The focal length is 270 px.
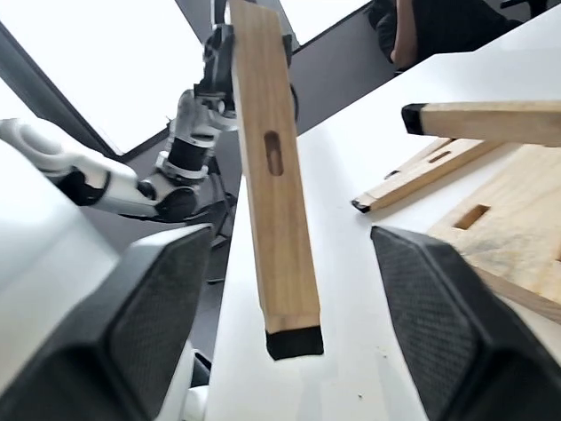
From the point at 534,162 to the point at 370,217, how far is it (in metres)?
0.176

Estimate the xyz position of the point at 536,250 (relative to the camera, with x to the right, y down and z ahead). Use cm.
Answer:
(19.5, 3.1, 20.1)

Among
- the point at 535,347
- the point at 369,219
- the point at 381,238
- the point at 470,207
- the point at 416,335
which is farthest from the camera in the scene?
the point at 369,219

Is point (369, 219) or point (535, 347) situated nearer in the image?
point (535, 347)

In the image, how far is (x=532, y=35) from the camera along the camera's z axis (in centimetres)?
58.7

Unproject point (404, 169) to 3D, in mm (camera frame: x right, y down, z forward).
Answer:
(182, -60, 399)

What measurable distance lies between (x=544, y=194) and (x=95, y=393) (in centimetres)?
33.0

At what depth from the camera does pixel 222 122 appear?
0.361 m

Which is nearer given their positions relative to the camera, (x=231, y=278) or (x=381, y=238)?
(x=381, y=238)

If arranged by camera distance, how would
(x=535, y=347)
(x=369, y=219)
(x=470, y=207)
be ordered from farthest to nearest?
(x=369, y=219)
(x=470, y=207)
(x=535, y=347)

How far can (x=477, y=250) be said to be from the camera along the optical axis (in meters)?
0.227

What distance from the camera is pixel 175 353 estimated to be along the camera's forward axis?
0.228 ft

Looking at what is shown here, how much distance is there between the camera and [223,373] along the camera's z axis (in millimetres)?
283

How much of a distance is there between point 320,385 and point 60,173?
15.26 inches

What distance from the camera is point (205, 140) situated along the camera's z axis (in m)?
0.391

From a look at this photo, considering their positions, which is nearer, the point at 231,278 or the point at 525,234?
the point at 525,234

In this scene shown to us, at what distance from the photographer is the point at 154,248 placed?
6.8cm

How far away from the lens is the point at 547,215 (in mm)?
218

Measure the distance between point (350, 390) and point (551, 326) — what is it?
149mm

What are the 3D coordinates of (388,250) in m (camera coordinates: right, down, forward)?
(0.035, 0.013, 0.087)

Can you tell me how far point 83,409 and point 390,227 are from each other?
0.092m

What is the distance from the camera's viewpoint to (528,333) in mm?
48

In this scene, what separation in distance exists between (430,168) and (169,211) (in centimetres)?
39.6
